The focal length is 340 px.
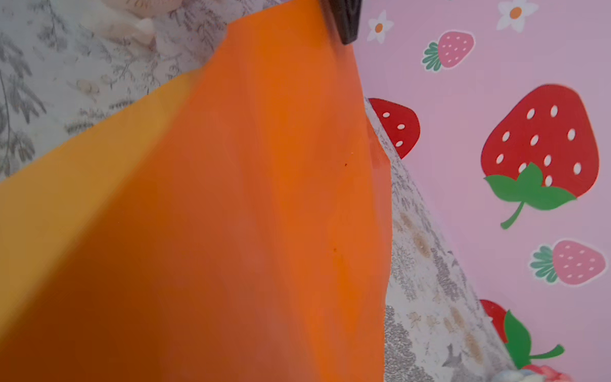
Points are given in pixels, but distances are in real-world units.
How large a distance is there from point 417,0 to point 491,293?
1.806ft

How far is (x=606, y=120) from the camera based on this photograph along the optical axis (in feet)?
1.611

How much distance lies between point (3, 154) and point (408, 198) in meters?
0.502

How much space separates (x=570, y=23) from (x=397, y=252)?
1.483 feet

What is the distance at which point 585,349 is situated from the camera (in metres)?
0.475

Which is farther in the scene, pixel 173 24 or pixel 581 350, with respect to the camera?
pixel 581 350

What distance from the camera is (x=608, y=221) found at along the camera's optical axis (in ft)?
1.565

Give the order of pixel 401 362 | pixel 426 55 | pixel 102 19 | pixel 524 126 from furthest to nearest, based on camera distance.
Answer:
1. pixel 426 55
2. pixel 524 126
3. pixel 401 362
4. pixel 102 19

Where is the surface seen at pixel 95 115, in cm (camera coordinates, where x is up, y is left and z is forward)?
(4.8, 14.4, 25.5)

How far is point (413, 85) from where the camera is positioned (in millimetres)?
698

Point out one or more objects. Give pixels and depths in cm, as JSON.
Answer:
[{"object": "cream ribbon", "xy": [143, 0], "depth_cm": 34.6}]

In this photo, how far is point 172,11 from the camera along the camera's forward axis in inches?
15.59

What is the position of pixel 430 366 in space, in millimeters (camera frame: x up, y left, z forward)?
(-176, -134, 350)

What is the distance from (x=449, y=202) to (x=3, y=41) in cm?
61.5

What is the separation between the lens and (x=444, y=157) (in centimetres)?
64.5

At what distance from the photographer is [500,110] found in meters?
0.589

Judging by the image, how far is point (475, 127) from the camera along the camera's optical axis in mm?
614

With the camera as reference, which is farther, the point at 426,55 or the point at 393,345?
the point at 426,55
